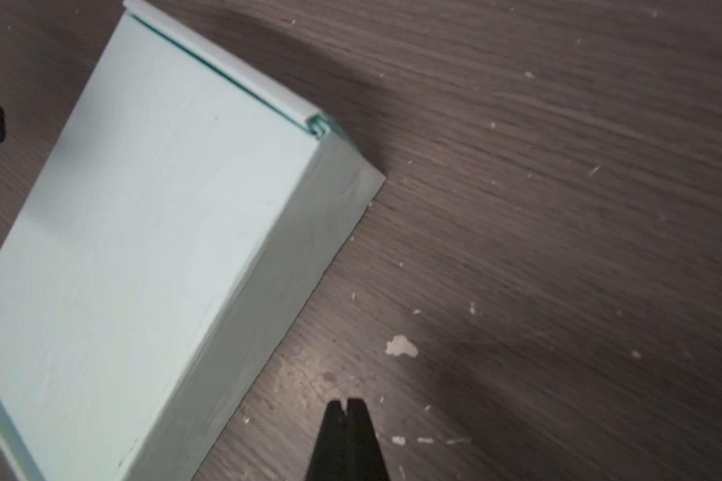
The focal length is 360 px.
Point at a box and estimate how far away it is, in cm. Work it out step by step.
Location: (202, 192)
Edges: (13, 471), (264, 75)
Span in pixels = √((264 - 13)² + (471 - 75)²) = 469 px
Actual span ≈ 15.2 cm
Depth = focal length × actual span / span in pixels = 360 × 15.2 / 469 = 11.7 cm
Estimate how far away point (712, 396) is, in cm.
9.6
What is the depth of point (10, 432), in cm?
13.0
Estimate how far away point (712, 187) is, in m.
0.102
